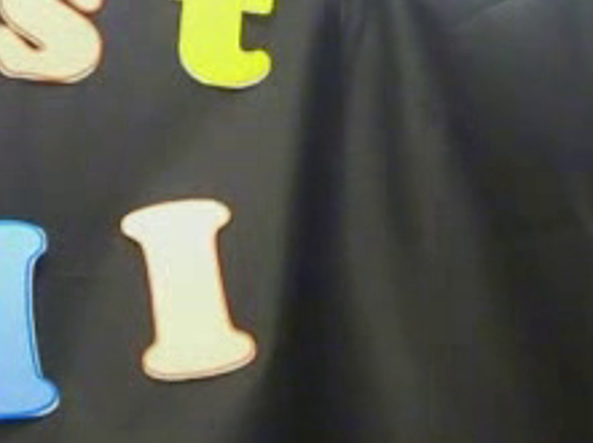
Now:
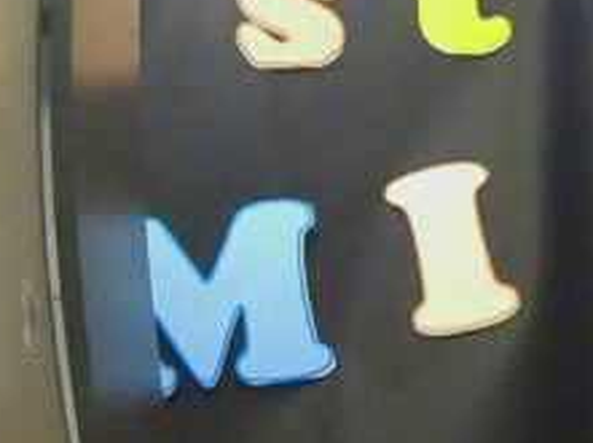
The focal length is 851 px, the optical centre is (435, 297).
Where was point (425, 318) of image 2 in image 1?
[155, 360]
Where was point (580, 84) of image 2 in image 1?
[335, 131]
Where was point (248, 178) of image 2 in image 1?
out of view
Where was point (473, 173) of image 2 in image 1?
[216, 212]
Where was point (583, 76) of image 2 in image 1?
[338, 123]
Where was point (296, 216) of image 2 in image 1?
[28, 240]
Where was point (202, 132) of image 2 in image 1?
out of view
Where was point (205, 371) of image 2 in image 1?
out of view
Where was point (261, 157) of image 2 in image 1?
out of view
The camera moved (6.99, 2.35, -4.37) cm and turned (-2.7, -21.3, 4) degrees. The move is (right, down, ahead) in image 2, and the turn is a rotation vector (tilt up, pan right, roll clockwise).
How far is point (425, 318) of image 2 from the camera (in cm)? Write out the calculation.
In image 1: (155, 360)
Lens distortion: too large to triangulate
Estimated depth: about 126.5 cm
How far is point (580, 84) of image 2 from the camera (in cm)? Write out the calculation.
In image 1: (335, 131)
Lens distortion: too large to triangulate
Estimated depth: about 139.9 cm
